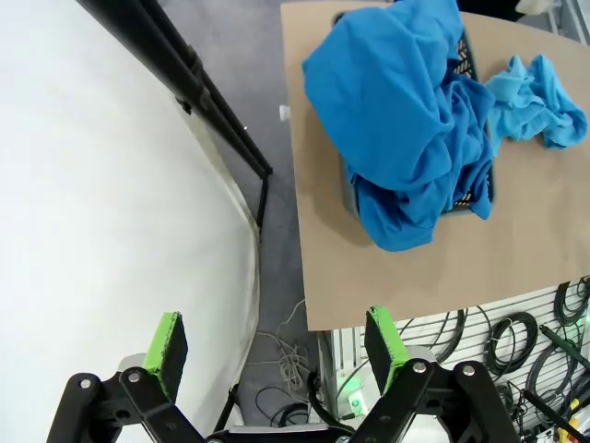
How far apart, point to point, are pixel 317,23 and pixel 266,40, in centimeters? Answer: About 99.1 cm
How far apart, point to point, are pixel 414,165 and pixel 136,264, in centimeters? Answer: About 41.5 cm
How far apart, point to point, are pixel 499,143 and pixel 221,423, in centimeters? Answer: About 130.9 cm
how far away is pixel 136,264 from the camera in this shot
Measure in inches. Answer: About 18.7 in
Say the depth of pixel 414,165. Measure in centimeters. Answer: About 28.7 cm
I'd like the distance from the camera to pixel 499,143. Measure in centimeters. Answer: About 53.7 cm
